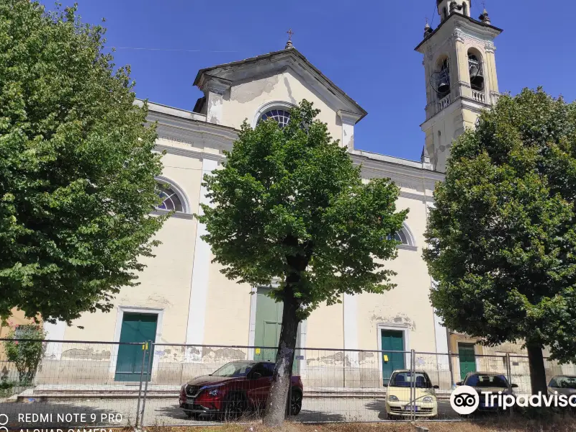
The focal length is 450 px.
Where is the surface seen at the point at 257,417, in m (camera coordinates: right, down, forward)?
(-0.65, 4.25, 9.43)

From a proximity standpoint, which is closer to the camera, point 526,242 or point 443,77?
point 526,242

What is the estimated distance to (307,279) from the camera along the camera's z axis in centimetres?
944

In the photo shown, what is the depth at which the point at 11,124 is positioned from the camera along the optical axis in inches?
256

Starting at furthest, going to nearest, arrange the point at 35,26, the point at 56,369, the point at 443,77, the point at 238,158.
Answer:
the point at 443,77, the point at 56,369, the point at 238,158, the point at 35,26

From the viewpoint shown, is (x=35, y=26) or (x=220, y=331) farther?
(x=220, y=331)

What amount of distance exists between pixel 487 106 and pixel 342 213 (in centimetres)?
1831

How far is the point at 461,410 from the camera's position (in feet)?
38.1

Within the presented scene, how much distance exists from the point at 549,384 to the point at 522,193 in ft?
26.7

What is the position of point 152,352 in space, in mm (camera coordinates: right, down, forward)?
(-2745, 2758, 9023)

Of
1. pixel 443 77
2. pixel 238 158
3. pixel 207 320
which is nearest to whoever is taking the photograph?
pixel 238 158

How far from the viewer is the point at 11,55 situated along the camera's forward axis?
6.75m

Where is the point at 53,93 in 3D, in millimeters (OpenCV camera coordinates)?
(-3705, -1940, 7054)

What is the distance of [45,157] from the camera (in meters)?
6.49

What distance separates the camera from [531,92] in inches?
508

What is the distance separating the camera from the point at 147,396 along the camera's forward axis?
12578mm

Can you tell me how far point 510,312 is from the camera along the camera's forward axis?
1028cm

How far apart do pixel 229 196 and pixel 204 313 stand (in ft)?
22.9

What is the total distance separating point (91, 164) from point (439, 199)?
8.98 m

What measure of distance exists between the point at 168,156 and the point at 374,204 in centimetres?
983

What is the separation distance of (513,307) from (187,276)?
10.3 m

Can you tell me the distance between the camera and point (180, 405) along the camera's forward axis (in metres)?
10.3

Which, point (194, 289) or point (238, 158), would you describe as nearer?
point (238, 158)
